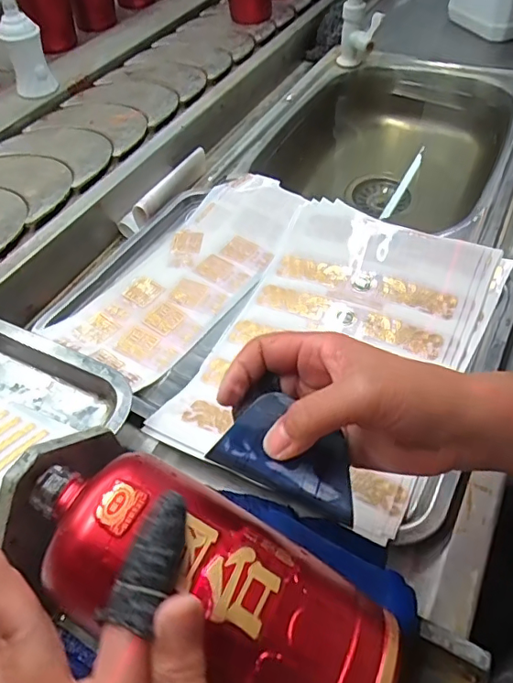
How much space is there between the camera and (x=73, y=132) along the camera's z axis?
70.6 centimetres

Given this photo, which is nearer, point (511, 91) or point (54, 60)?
point (511, 91)

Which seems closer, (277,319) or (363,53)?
(277,319)

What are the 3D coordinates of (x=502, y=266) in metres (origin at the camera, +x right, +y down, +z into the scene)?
(0.225, -0.069, 0.471)

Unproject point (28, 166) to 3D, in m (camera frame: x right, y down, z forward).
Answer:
(-0.298, -0.229, 0.652)

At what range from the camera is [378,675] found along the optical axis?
9.59 inches

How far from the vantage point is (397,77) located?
0.831 m

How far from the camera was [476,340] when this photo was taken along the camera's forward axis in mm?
441

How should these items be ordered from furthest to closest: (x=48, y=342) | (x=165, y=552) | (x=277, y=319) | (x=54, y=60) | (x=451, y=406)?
(x=54, y=60)
(x=277, y=319)
(x=48, y=342)
(x=451, y=406)
(x=165, y=552)

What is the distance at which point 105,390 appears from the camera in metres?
0.382

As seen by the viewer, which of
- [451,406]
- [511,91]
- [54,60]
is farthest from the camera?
[54,60]

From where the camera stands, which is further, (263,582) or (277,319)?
(277,319)

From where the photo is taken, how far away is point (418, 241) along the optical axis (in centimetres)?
50.5

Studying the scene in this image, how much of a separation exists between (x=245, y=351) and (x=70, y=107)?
0.640 meters

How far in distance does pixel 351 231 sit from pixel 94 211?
1.001 ft

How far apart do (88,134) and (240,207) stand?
0.923 feet

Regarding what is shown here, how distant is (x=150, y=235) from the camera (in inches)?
22.69

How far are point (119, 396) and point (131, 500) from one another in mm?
141

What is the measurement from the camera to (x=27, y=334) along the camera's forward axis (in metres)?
0.416

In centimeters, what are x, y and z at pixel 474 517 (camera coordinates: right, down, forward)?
(14.4, 11.6, 35.3)

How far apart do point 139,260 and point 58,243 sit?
4.42 inches

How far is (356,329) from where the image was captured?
18.29 inches

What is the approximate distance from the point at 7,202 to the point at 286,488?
520 mm
